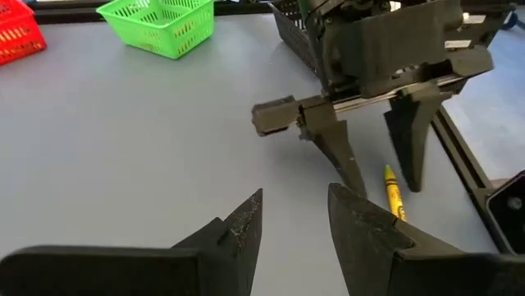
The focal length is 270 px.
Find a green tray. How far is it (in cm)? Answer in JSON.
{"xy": [177, 20], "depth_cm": 35.2}
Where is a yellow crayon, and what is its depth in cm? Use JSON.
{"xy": [392, 189], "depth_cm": 21.6}
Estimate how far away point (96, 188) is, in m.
0.245
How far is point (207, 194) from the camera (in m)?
0.235
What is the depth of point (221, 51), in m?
0.402
